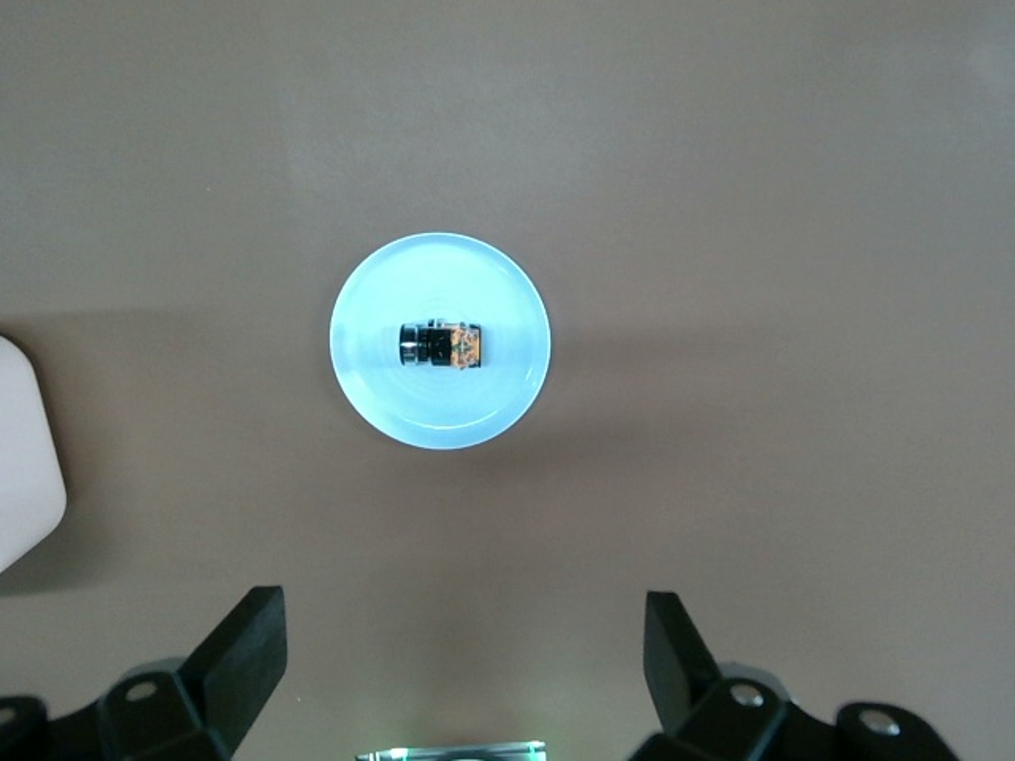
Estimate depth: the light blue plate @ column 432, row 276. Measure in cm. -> 51.6 cm.
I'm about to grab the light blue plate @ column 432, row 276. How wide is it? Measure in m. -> 0.184 m.
